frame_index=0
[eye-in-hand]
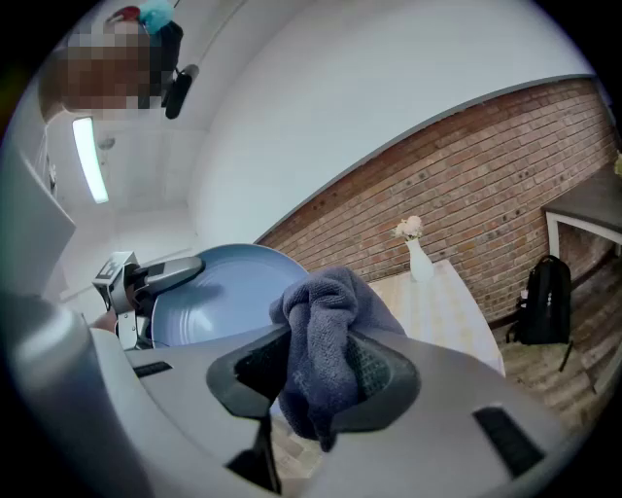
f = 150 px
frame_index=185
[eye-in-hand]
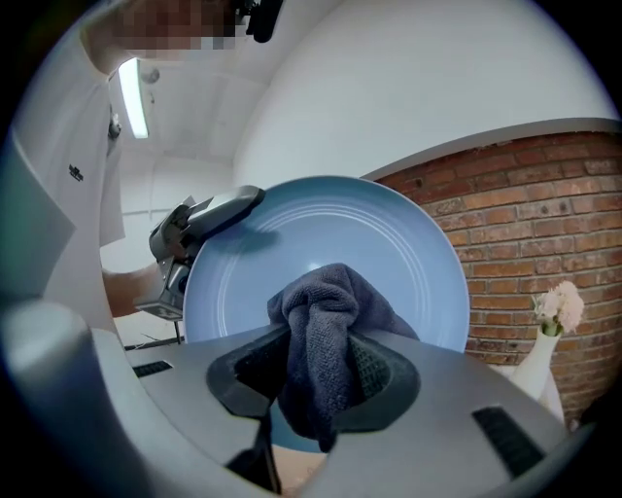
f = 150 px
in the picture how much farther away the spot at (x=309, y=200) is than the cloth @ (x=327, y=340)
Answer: ~96 millimetres
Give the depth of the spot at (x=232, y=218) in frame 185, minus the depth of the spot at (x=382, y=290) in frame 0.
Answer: -647 millimetres
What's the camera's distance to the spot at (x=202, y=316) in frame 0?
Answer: ~180 millimetres
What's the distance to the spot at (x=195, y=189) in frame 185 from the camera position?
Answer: ~2474 millimetres
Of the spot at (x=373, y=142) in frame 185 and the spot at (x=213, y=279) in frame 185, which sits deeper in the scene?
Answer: the spot at (x=373, y=142) in frame 185
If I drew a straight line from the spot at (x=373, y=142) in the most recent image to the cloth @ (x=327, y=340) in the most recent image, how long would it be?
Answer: ~684 millimetres
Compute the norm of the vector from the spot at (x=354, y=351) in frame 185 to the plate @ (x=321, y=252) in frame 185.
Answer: ~111 millimetres
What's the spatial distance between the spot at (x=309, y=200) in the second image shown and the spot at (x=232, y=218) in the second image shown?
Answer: ~91 millimetres
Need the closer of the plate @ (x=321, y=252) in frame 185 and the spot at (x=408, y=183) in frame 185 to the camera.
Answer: the plate @ (x=321, y=252) in frame 185
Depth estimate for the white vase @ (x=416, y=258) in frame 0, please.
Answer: ~598 millimetres
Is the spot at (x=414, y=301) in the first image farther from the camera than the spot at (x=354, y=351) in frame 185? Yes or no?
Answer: yes
